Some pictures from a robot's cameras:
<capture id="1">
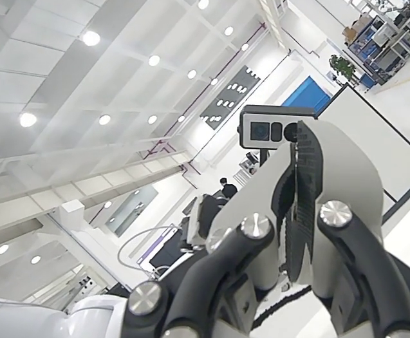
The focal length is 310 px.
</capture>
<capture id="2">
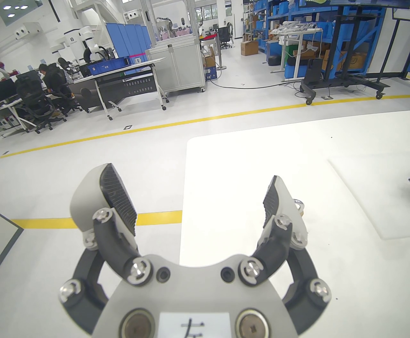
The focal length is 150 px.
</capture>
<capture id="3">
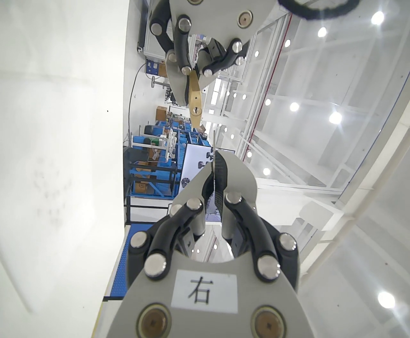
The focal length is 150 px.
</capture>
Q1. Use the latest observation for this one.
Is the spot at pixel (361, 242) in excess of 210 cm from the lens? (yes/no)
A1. yes

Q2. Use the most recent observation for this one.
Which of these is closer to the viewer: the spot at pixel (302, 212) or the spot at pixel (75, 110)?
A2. spot at pixel (75, 110)

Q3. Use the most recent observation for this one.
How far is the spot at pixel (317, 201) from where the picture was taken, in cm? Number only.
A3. 325

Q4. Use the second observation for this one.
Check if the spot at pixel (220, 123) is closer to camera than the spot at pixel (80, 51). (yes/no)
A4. yes

